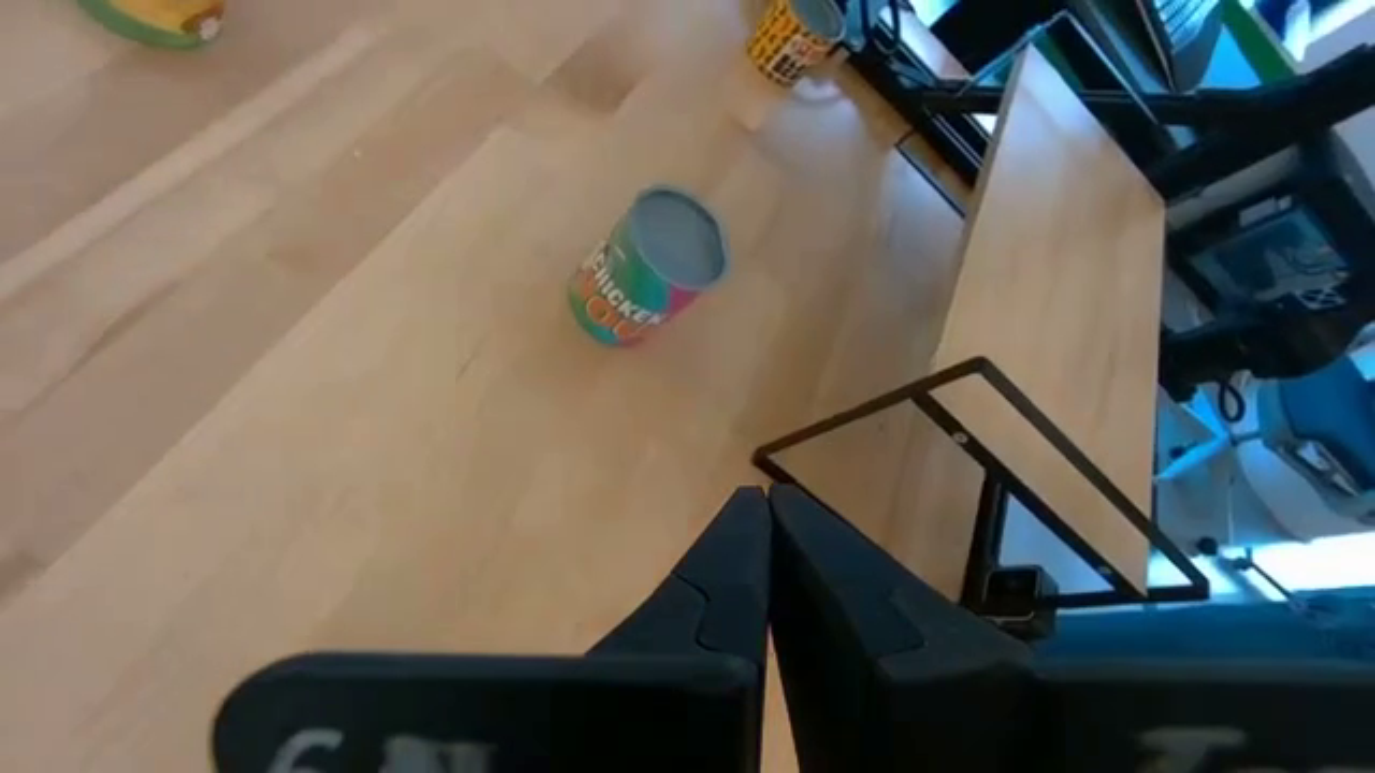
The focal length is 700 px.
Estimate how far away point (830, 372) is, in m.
0.54
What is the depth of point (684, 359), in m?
0.46
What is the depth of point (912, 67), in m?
0.71
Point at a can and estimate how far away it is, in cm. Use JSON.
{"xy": [656, 265], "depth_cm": 37.1}
